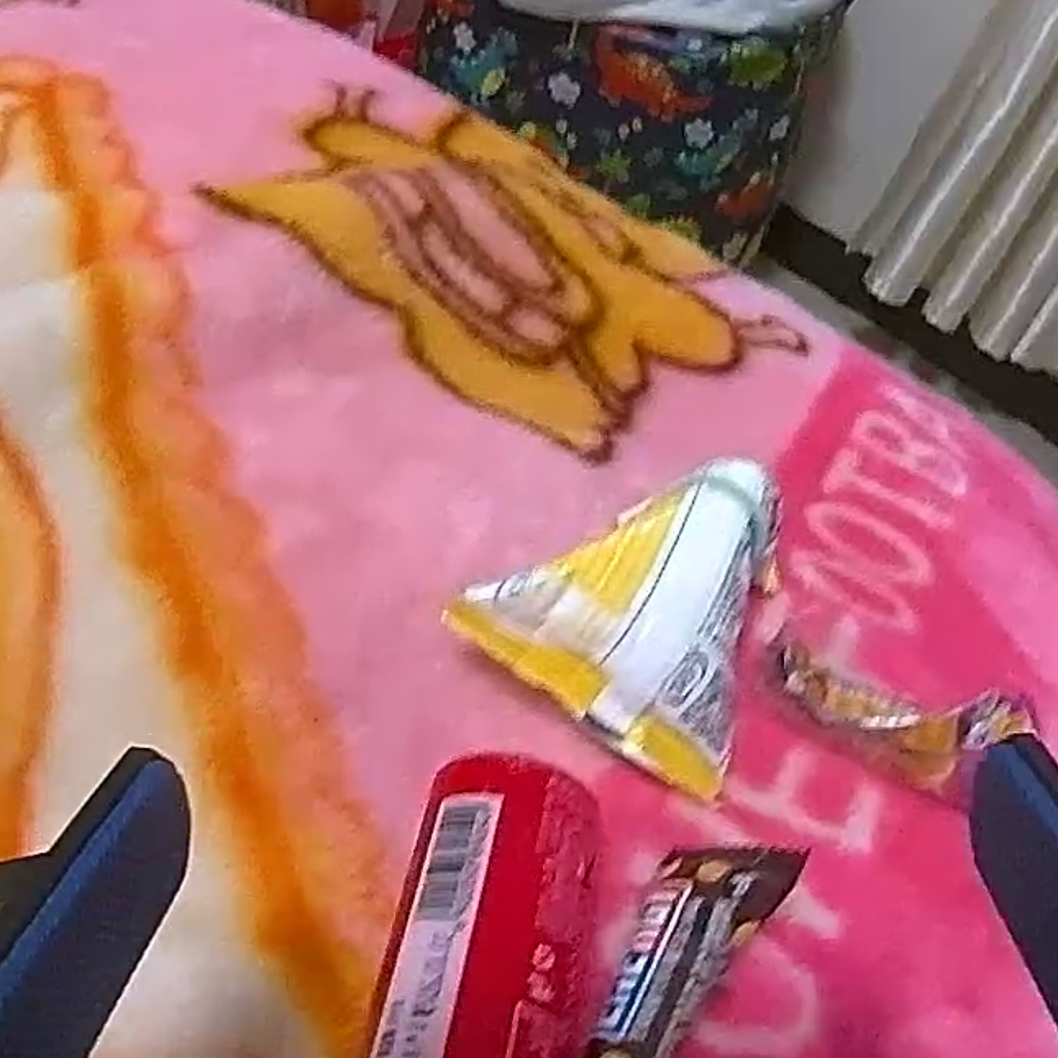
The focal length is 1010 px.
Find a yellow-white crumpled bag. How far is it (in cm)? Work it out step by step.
Position in the image: (652, 624)
Edges: (490, 583), (739, 633)
Size in the image = sqrt((739 - 490)^2 + (633 - 583)^2) = 254 px
Real size ≈ 5.9 cm
Distance from the camera = focal length * real size / size in the image = 1010 * 5.9 / 254 = 23.5 cm
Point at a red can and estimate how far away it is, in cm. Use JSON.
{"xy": [471, 1009], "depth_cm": 14.4}
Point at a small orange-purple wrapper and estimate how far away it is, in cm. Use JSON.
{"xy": [898, 714], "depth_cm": 26.2}
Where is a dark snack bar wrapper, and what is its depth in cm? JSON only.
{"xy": [676, 1001], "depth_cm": 16.6}
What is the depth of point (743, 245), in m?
1.330
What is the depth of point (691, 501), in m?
0.249
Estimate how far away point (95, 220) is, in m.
0.276
